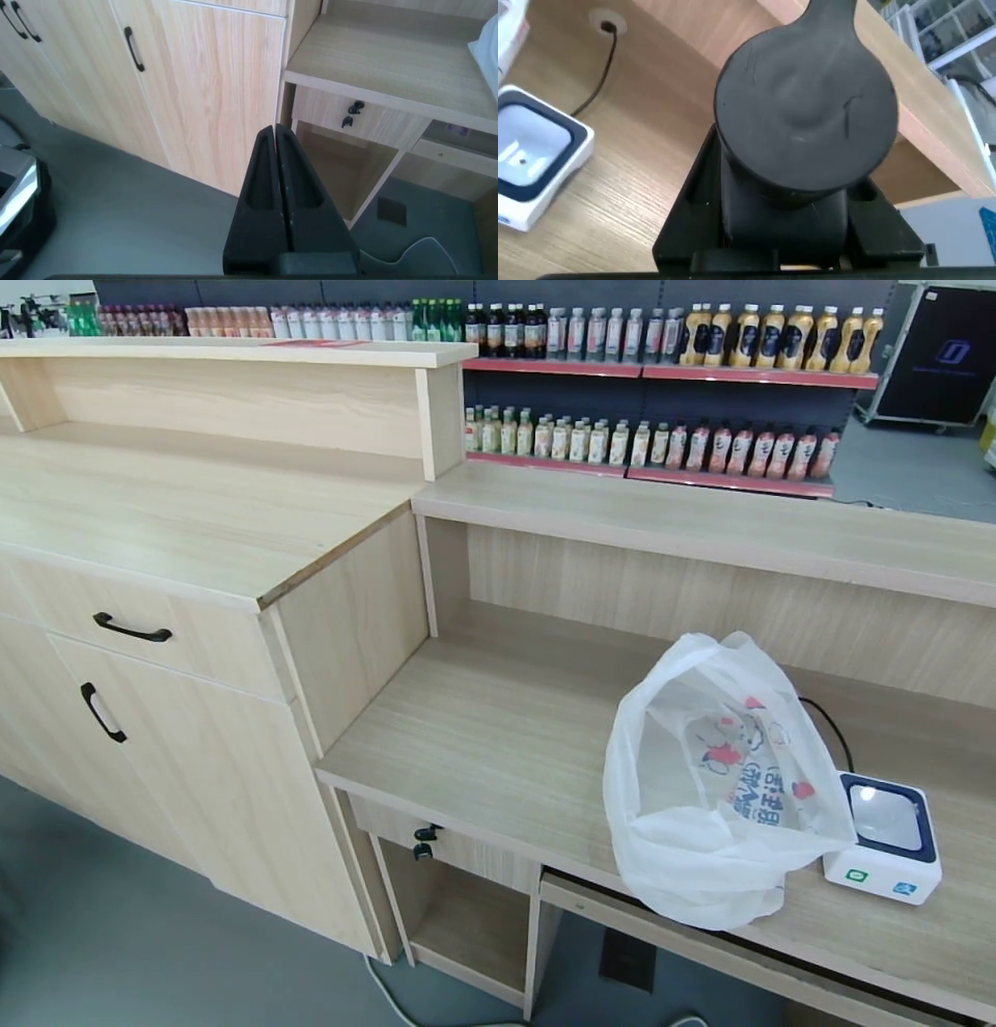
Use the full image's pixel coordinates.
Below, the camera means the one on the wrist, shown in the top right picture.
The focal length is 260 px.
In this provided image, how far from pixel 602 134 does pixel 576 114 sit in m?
0.034

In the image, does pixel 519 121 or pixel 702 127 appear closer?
pixel 519 121

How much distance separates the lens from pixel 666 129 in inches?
13.18

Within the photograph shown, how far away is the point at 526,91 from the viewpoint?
256mm

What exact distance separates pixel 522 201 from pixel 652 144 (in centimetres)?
13.5

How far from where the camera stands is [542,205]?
0.238 m

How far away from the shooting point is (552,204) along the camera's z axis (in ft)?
0.810

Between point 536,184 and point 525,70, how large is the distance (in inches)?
4.99

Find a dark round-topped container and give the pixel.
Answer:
[805,101]

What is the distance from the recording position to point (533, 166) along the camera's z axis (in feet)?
0.792

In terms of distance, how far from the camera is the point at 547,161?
24.8 cm

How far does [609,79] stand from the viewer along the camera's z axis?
1.047 feet

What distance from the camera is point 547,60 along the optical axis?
0.284m

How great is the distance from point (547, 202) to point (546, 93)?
0.387 ft

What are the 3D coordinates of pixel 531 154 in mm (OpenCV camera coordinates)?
(-208, 15, 244)

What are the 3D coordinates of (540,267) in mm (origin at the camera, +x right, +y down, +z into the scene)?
(-183, 115, 223)
